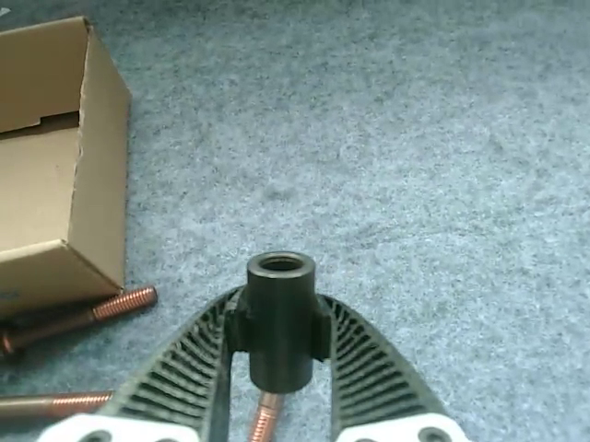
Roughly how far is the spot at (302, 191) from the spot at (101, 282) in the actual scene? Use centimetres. 10.9 centimetres
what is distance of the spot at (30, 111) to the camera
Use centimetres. 25.9 centimetres
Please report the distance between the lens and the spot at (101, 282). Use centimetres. 18.9 centimetres
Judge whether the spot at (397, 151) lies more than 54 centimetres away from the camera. no
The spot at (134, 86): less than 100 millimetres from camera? no
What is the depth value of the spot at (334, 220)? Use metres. 0.219 metres
